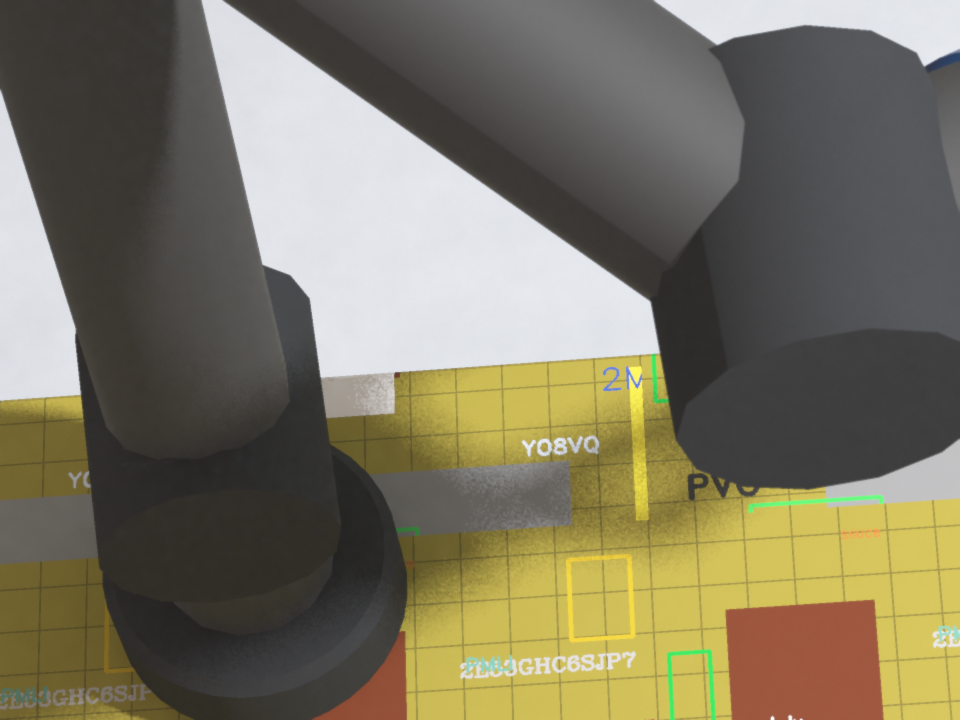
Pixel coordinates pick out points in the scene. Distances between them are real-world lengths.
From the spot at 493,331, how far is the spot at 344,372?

0.3 feet

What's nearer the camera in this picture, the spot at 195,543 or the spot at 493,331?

The spot at 195,543

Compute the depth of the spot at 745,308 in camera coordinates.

3.2 feet

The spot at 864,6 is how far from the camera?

8.6 feet

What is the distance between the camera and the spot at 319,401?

4.4 feet

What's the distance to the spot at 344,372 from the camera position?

8.3 feet

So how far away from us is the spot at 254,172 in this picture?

8.5 feet

